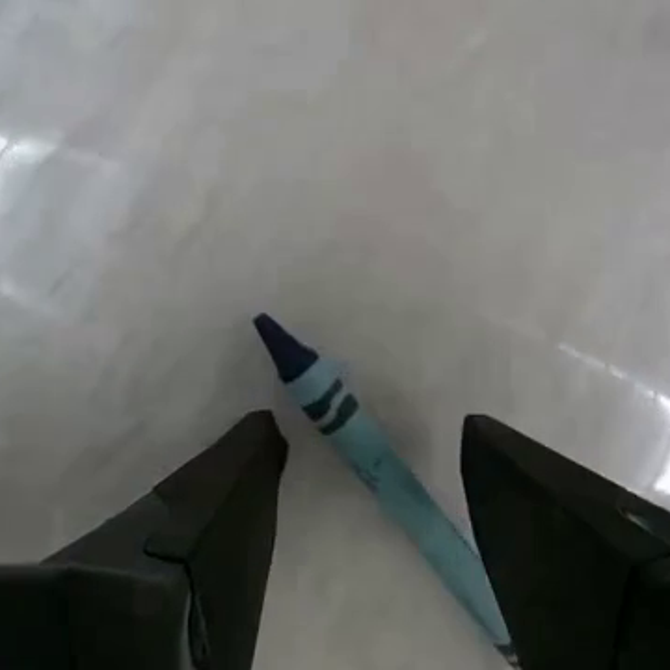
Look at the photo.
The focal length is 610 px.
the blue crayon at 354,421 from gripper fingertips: 0.5 cm
